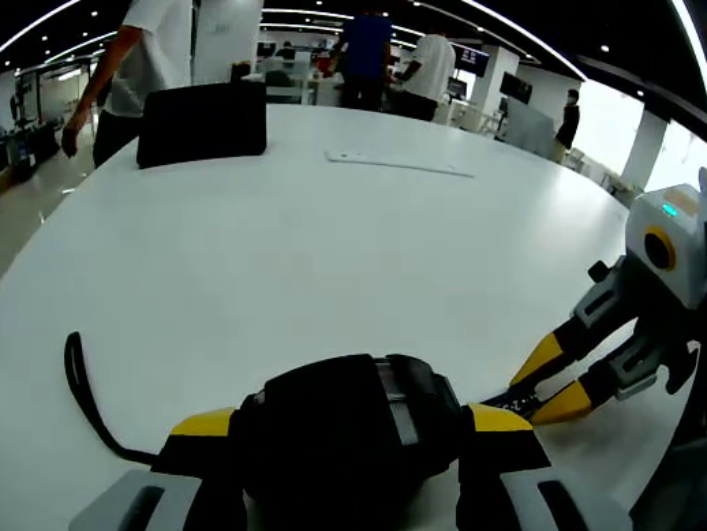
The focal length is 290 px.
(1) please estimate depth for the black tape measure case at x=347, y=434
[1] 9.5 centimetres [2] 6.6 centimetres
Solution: [2]
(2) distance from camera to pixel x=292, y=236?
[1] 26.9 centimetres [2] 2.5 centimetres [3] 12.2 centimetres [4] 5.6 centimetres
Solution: [1]
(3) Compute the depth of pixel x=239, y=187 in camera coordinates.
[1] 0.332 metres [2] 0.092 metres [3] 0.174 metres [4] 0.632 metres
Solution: [1]
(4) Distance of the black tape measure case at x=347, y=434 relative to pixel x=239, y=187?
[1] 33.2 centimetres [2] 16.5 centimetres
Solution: [1]
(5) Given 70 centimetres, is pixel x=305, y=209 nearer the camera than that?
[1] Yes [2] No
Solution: [1]
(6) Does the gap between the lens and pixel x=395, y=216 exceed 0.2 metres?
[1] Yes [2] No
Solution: [1]
